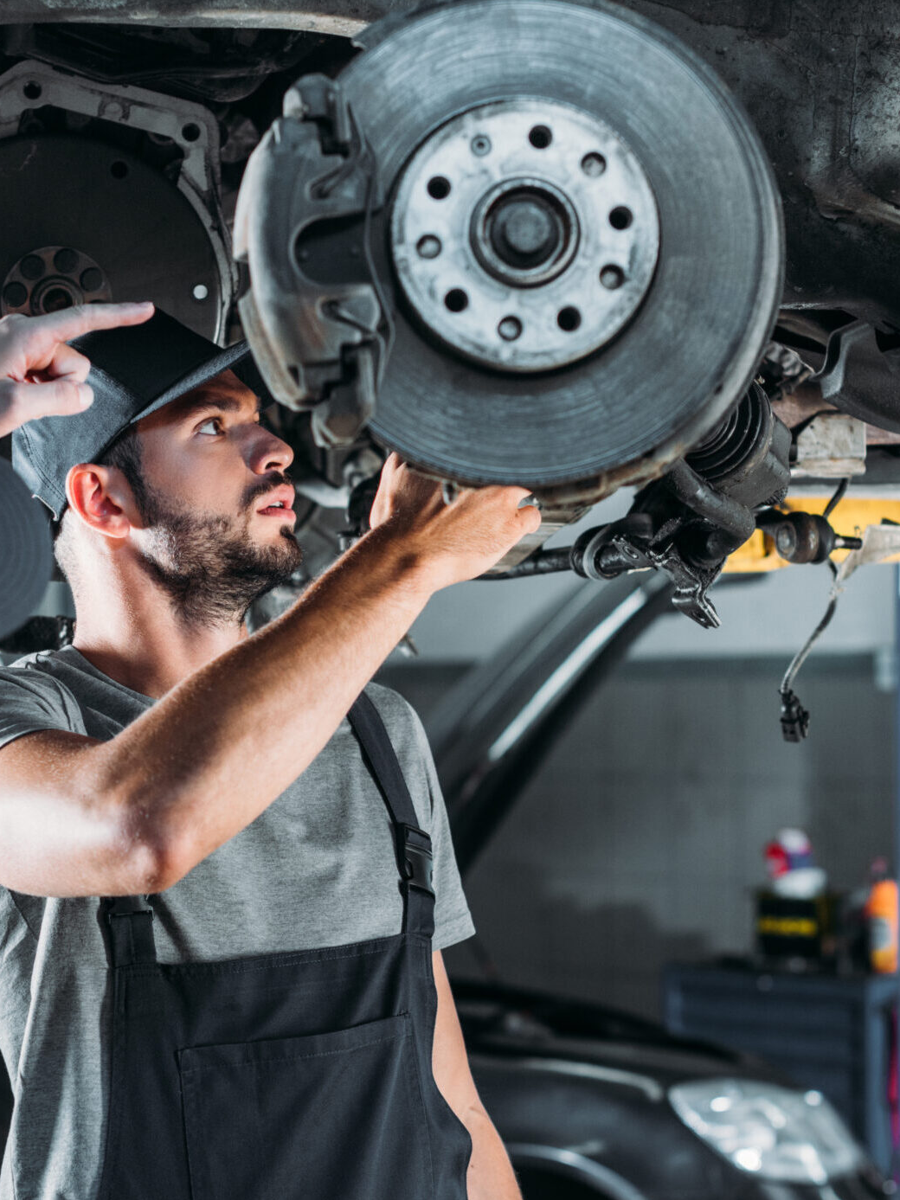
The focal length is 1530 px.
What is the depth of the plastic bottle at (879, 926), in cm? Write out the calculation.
Opposite edges: (881, 878), (881, 974)
Physical size ≈ 30.4 cm
Size in pixels = 974 - 878 = 96 px
Depth = focal length * physical size / size in pixels = 1530 * 30.4 / 96 = 484.5 cm
